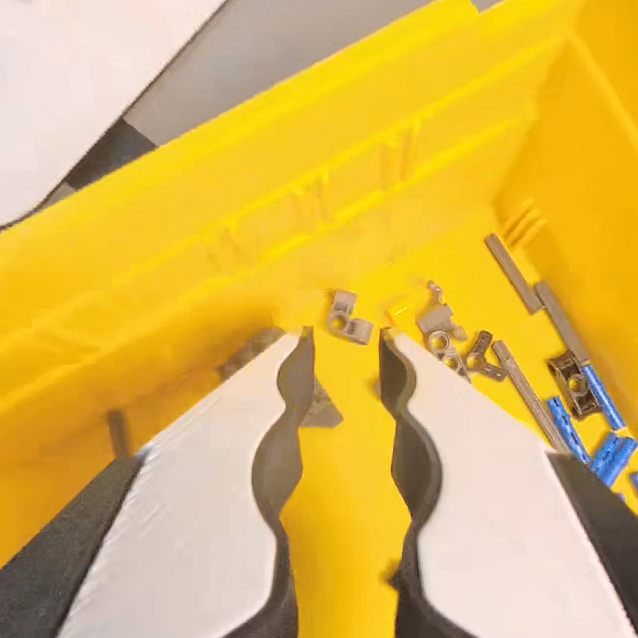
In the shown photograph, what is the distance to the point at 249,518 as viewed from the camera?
0.265 ft

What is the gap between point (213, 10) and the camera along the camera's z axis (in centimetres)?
23.5

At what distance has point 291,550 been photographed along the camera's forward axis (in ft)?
0.634

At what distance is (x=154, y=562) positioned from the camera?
7.4cm

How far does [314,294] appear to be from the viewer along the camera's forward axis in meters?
0.205

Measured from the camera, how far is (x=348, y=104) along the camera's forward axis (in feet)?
0.406

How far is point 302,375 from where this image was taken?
12.4 centimetres

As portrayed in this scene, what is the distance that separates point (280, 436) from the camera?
9.9 centimetres
